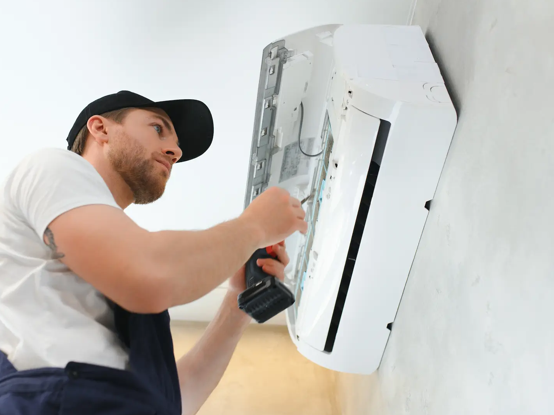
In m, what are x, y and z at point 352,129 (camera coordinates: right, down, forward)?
(0.15, -0.16, 1.15)

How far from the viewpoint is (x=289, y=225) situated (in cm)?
100

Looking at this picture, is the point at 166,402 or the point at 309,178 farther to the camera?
the point at 309,178

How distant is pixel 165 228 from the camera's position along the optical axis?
6.75ft

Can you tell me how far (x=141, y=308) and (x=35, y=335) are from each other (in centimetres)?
23

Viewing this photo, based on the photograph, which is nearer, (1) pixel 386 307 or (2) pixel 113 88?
(1) pixel 386 307

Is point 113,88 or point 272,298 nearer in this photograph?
point 272,298

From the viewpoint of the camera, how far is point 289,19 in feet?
5.17

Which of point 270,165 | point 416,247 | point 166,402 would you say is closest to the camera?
point 166,402

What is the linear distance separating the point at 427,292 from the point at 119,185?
677 millimetres

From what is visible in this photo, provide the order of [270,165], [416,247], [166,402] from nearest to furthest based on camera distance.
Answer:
[166,402]
[416,247]
[270,165]

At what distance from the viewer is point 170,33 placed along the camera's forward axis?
5.23 ft

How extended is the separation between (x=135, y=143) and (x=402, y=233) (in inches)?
24.2

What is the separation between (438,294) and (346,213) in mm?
264

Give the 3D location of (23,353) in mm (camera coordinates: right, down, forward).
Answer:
(-406, 235, 863)

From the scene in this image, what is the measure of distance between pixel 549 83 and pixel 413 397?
2.46 ft

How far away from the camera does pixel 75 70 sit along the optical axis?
1654 mm

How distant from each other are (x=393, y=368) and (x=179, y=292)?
797 millimetres

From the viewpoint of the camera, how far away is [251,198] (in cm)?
154

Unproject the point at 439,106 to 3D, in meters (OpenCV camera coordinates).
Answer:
(0.31, -0.20, 1.09)

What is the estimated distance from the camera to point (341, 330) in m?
1.42

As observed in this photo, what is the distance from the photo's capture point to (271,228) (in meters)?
0.96

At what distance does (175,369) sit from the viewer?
1.00 meters
